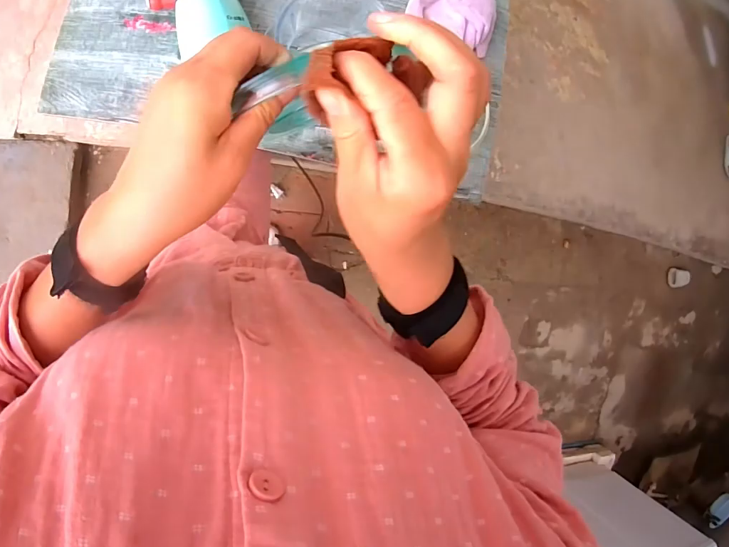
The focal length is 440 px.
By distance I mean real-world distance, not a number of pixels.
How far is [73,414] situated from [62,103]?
0.54 m

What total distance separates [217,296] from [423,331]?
0.449 feet

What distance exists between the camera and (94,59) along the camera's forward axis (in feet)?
1.56

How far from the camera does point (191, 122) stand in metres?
0.17

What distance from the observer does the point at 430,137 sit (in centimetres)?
17.8

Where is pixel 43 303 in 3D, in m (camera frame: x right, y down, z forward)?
(-0.189, 0.018, 0.209)

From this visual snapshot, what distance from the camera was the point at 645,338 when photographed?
71.97 inches

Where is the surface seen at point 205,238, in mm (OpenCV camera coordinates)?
(-169, -38, 445)

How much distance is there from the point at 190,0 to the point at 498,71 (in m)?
0.48

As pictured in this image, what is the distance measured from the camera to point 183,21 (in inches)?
17.39

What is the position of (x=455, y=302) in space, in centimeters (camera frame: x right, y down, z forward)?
(6.0, 1.9, 28.4)

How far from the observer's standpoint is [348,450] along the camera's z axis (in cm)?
19.1

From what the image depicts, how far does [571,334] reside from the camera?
160.3cm

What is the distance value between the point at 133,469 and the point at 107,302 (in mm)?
110

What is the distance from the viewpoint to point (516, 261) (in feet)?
5.06

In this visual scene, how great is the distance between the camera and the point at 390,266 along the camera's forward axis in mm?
242

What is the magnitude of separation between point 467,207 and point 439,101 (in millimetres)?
1334

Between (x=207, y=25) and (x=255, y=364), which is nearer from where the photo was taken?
(x=255, y=364)

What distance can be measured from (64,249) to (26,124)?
3.545 feet
